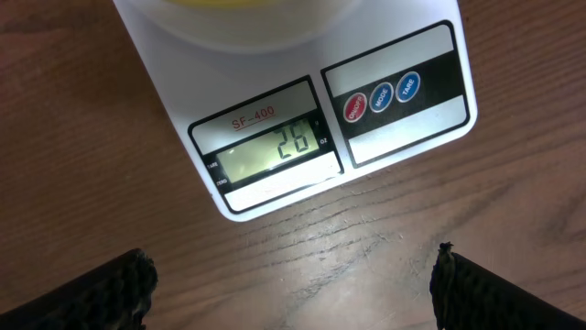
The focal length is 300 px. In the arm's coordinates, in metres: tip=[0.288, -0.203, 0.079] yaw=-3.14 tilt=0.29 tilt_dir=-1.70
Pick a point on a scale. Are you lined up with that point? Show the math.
Scale: at (308, 108)
Going straight down, the gripper lands at: (288, 203)
Error right in the image ≈ 0.009 m
Error up in the image ≈ 0.052 m
Image right, in the arm's axes = (cos(yaw), sin(yaw)) = (cos(-3.14), sin(-3.14)) = (-1.000, -0.002)
Image up, in the arm's axes = (-sin(yaw), cos(yaw)) = (0.002, -1.000)
Move = error right × image right + error up × image up = 0.009 × (-1.000, -0.002) + 0.052 × (0.002, -1.000) = (-0.009, -0.052) m
Goal = tip + move = (0.288, -0.203) + (-0.009, -0.052) = (0.279, -0.255) m
Length of the move = √((-0.009)² + (-0.052)²) = 0.053 m
Lined up (within 0.02 m)? 0.053 ≥ 0.02, so no
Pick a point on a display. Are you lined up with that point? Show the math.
Display: at (257, 156)
Going straight down, the gripper lands at: (288, 203)
Error right in the image ≈ -0.017 m
Error up in the image ≈ 0.027 m
Image right, in the arm's axes = (cos(yaw), sin(yaw)) = (cos(-3.14), sin(-3.14)) = (-1.000, -0.002)
Image up, in the arm's axes = (-sin(yaw), cos(yaw)) = (0.002, -1.000)
Move = error right × image right + error up × image up = -0.017 × (-1.000, -0.002) + 0.027 × (0.002, -1.000) = (0.017, -0.027) m
Goal = tip + move = (0.288, -0.203) + (0.017, -0.027) = (0.305, -0.230) m
Length of the move = √(0.017² + (-0.027)²) = 0.032 m
Lined up (within 0.02 m)? 0.032 ≥ 0.02, so no
